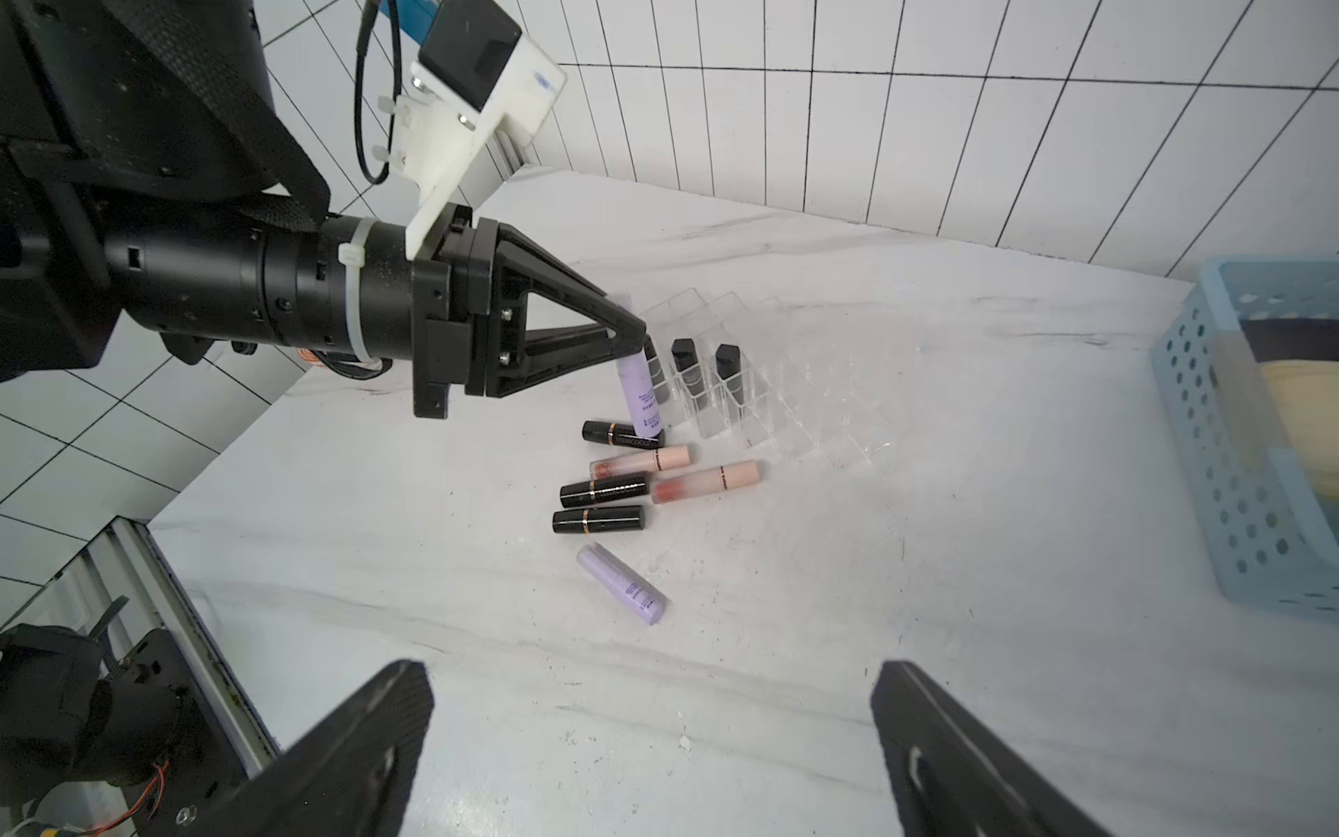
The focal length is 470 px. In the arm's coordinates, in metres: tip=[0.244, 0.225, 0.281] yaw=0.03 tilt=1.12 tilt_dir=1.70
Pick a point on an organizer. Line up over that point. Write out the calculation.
Organizer: pixel (788, 402)
Going straight down, the gripper lands at: (739, 764)
Offset right in the image ≈ 0.074 m
Offset up in the image ≈ 0.259 m
Image right, in the arm's axes = (cos(yaw), sin(yaw)) = (cos(0.03), sin(0.03)) = (1.000, 0.030)
Image up, in the arm's axes = (-sin(yaw), cos(yaw)) = (-0.030, 1.000)
Move = offset right × image right + offset up × image up = 0.074 × (1.000, 0.030) + 0.259 × (-0.030, 1.000) = (0.066, 0.261) m
Target = tip + move = (0.244, 0.225) + (0.066, 0.261) = (0.310, 0.486) m
Distance to move = √(0.066² + 0.261²) = 0.269 m
Lined up before the move (within 0.02 m)? 0.269 ≥ 0.02, so no
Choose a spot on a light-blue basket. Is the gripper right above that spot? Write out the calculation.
Light-blue basket: pixel (1206, 379)
Going straight down, the gripper lands at: (739, 764)
Offset right in the image ≈ 0.340 m
Offset up in the image ≈ 0.198 m
Image right, in the arm's axes = (cos(yaw), sin(yaw)) = (cos(0.03), sin(0.03)) = (1.000, 0.030)
Image up, in the arm's axes = (-sin(yaw), cos(yaw)) = (-0.030, 1.000)
Move = offset right × image right + offset up × image up = 0.340 × (1.000, 0.030) + 0.198 × (-0.030, 1.000) = (0.334, 0.208) m
Target = tip + move = (0.244, 0.225) + (0.334, 0.208) = (0.578, 0.433) m
Distance to move = √(0.334² + 0.208²) = 0.393 m
Lined up (within 0.02 m)? 0.393 ≥ 0.02, so no
